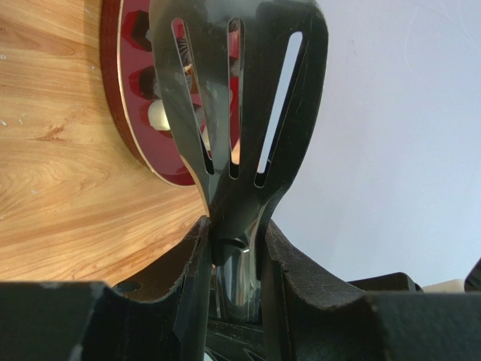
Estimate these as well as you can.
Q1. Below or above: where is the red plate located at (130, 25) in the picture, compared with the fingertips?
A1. above

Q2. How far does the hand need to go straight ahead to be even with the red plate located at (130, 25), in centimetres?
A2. 20.3 centimetres

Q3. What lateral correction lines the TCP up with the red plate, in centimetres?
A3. left by 9.5 centimetres

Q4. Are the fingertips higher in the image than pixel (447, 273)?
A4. yes

